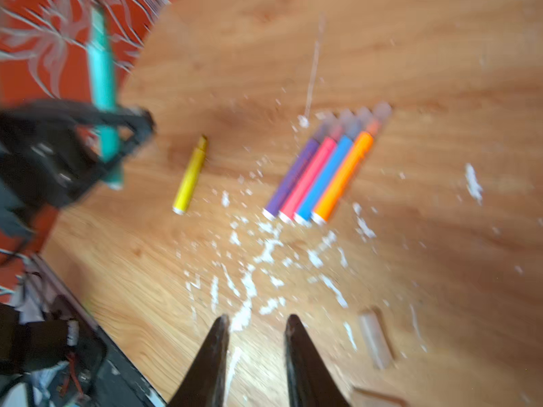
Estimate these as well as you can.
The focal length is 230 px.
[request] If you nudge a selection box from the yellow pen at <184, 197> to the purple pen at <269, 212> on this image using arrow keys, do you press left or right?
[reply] right
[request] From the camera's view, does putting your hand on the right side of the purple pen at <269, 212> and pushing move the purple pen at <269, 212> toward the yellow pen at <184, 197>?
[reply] yes
